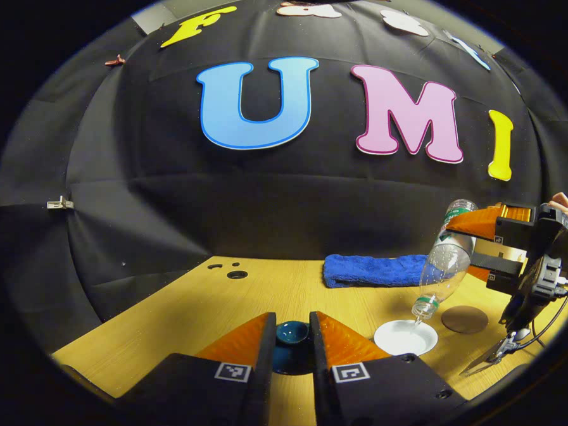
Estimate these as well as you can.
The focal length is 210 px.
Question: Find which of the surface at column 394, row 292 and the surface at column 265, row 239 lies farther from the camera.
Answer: surface at column 265, row 239

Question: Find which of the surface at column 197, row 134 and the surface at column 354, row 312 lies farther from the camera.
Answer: surface at column 197, row 134

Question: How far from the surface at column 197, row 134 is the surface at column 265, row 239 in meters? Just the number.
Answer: 0.38

